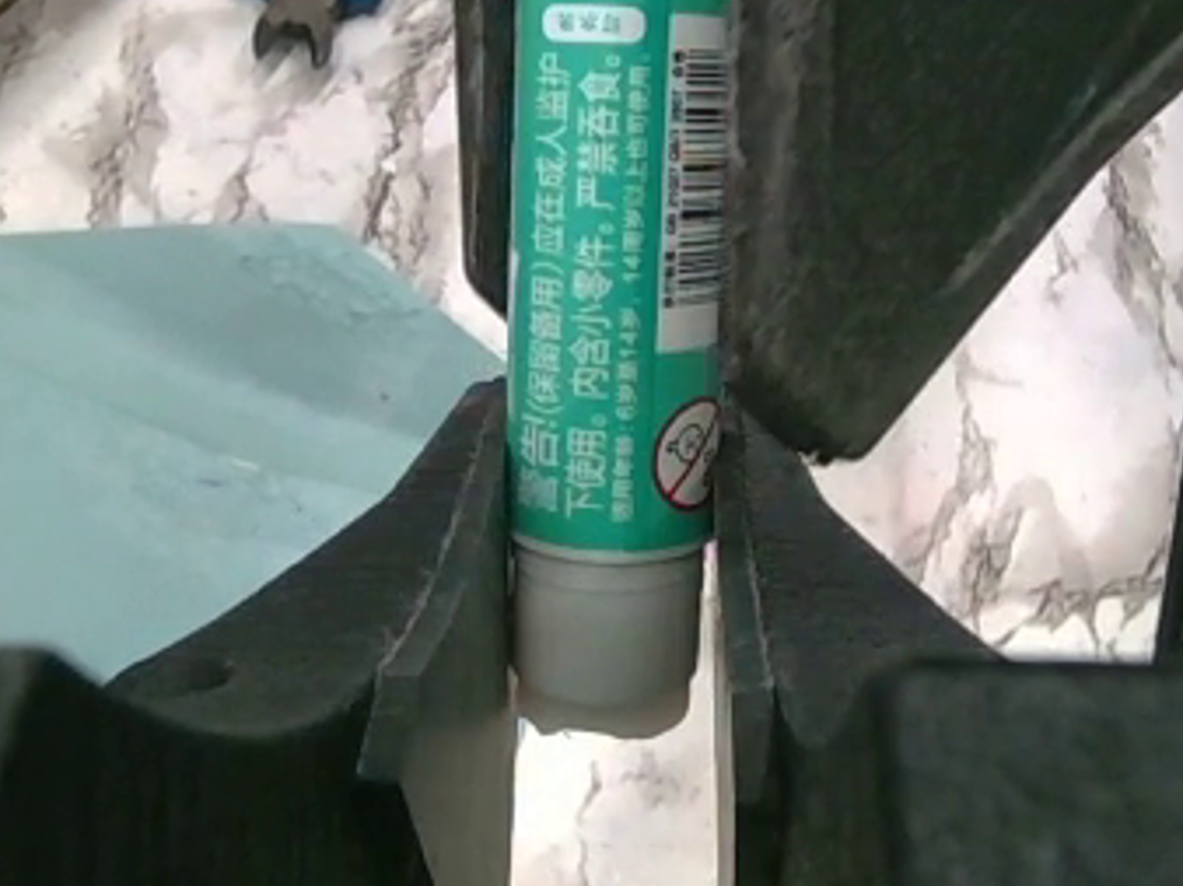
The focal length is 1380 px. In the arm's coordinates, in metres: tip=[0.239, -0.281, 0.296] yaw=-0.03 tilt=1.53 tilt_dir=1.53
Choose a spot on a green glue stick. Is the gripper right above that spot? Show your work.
Green glue stick: pixel (617, 299)
Going straight down, the gripper lands at: (625, 418)
Gap right in the picture ≈ -0.006 m
Gap up in the picture ≈ -0.010 m (measured in the arm's xy plane; from this camera angle, the point appears above the landing spot)
Picture right, in the arm's axes = (cos(yaw), sin(yaw)) = (cos(-0.03), sin(-0.03)) = (1.000, -0.030)
Picture up, in the arm's axes = (-sin(yaw), cos(yaw)) = (0.030, 1.000)
Move = gap right × picture right + gap up × picture up = -0.006 × (1.000, -0.030) + (-0.010) × (0.030, 1.000) = (-0.006, -0.010) m
New position = tip + move = (0.239, -0.281) + (-0.006, -0.010) = (0.233, -0.291) m
Distance to move = √((-0.006)² + (-0.010)²) = 0.012 m
Lined up (within 0.02 m)? 0.012 < 0.02, so yes
